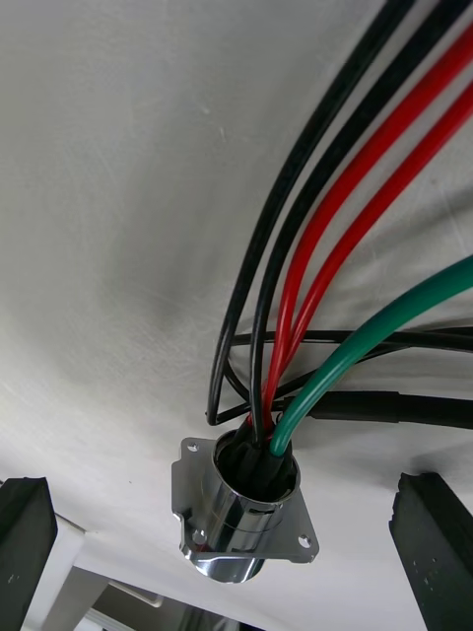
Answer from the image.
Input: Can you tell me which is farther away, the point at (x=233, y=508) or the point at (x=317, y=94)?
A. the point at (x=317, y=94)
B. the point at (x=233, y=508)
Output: B
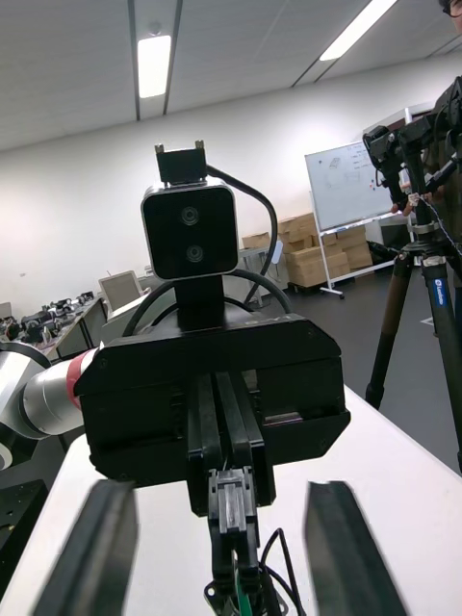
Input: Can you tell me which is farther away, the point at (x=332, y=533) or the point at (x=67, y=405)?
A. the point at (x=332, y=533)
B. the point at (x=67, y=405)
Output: B
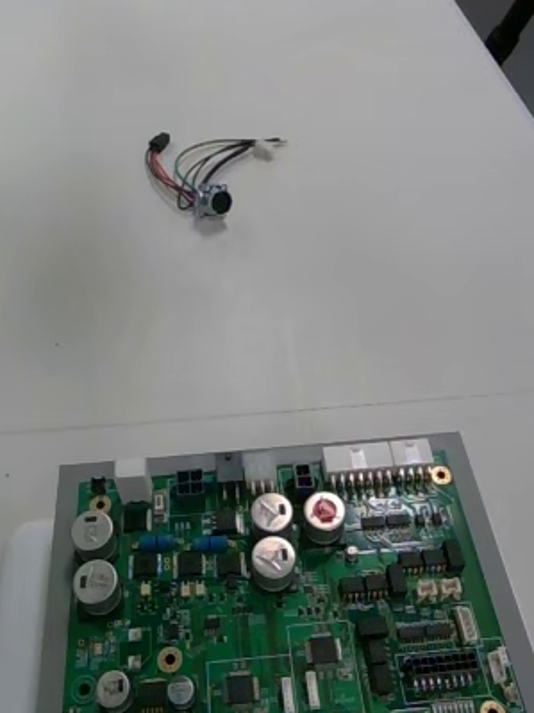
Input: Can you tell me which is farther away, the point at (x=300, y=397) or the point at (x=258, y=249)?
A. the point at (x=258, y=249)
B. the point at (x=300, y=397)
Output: A
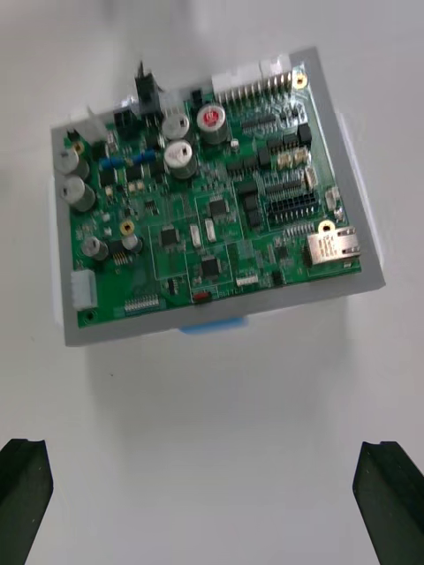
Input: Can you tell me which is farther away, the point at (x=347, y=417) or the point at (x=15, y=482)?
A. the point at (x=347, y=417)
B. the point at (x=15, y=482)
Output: A
